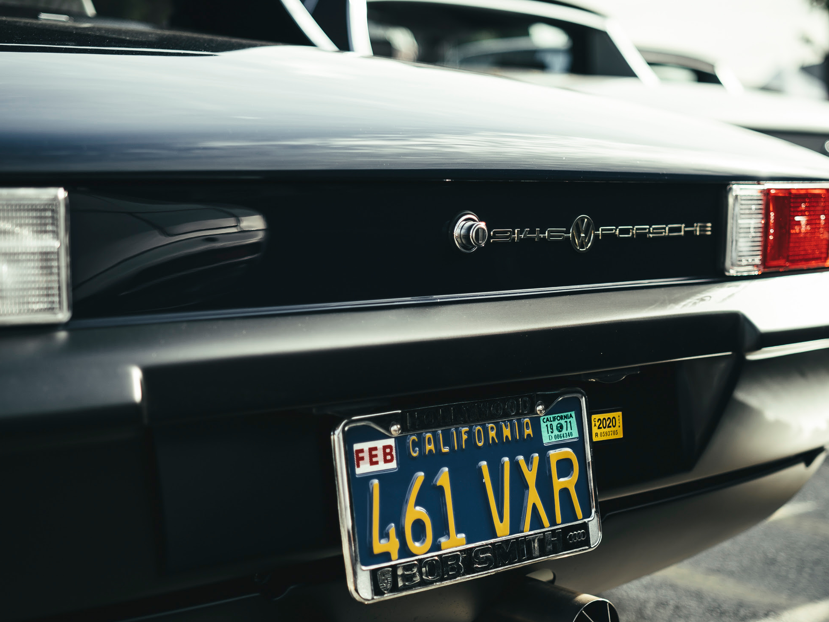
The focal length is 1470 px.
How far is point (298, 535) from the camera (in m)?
1.335
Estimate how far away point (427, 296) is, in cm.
139.5
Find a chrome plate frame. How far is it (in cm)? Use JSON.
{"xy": [496, 545], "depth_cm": 145.6}
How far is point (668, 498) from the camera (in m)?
1.619
